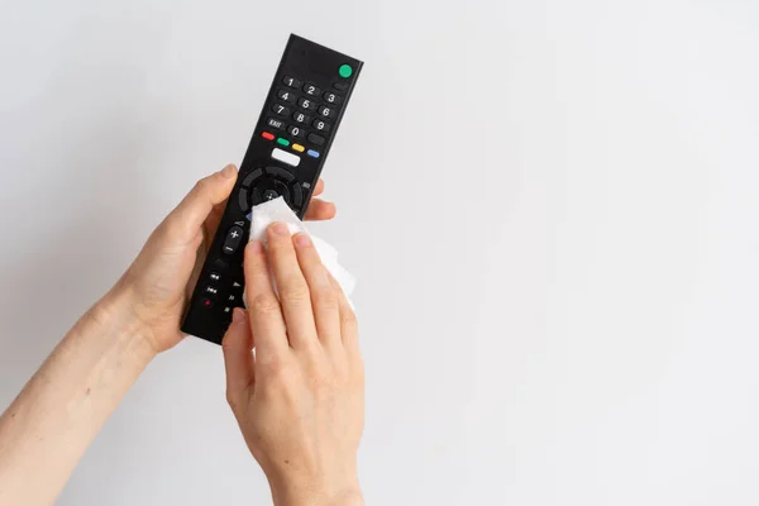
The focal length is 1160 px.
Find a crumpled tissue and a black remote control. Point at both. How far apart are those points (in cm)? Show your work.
Crumpled tissue: at (297, 227), depth ≈ 64.0 cm
Black remote control: at (275, 171), depth ≈ 66.6 cm
Gap in the image plane ≈ 3.6 cm
Depth gap = 66.6 - 64.0 = 2.6 cm
Straight-line distance = √(gap in the image plane² + depth gap²) = √(3.6² + 2.6²) = 4.4 cm
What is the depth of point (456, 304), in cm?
72.2
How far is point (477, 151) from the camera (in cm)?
71.4
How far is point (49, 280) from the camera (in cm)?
72.8
